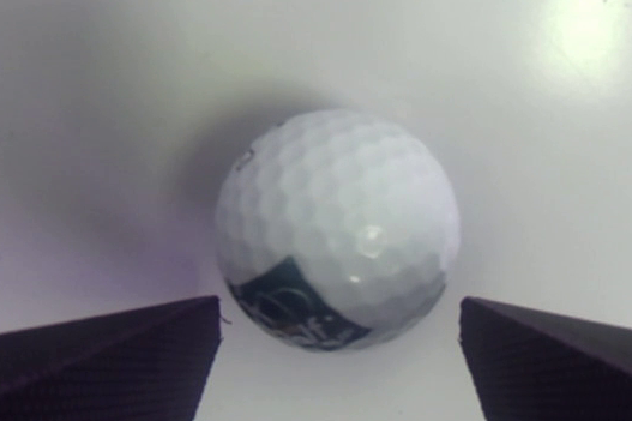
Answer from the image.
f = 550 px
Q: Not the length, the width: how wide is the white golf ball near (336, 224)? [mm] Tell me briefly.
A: The breadth of the white golf ball near (336, 224) is about 47 mm.
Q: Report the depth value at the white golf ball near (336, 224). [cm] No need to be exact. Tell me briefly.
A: From the viewpoint of this photo, the white golf ball near (336, 224) is 10 cm away.
